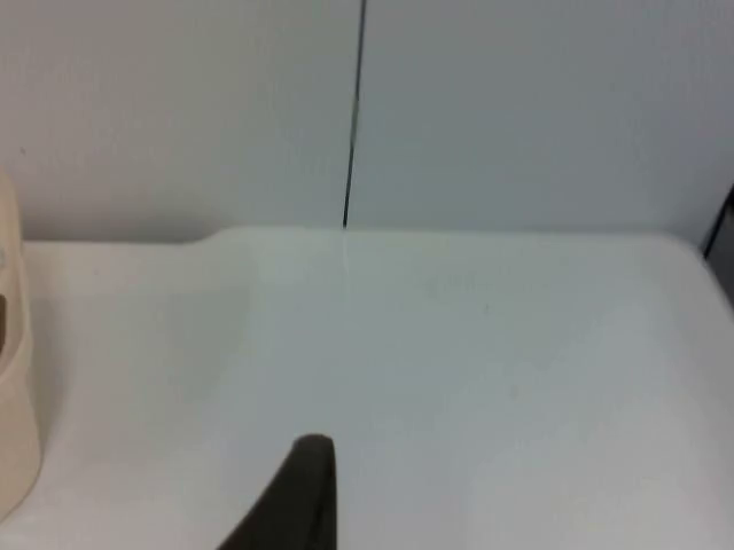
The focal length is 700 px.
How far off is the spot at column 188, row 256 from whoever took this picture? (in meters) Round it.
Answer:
Estimated at 0.70 metres.
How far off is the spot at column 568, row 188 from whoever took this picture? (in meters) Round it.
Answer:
Estimated at 0.73 metres.
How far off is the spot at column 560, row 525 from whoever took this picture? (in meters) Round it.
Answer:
Estimated at 0.52 metres.
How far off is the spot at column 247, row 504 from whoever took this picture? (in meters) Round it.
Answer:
Estimated at 0.51 metres.
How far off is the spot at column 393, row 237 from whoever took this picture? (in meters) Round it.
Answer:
Estimated at 0.76 metres.
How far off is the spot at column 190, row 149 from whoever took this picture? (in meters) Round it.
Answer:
Estimated at 0.65 metres.
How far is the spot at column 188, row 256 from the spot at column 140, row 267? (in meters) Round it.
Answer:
Straight line: 0.05 metres.
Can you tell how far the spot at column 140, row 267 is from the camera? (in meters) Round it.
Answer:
It's roughly 0.68 metres from the lens.
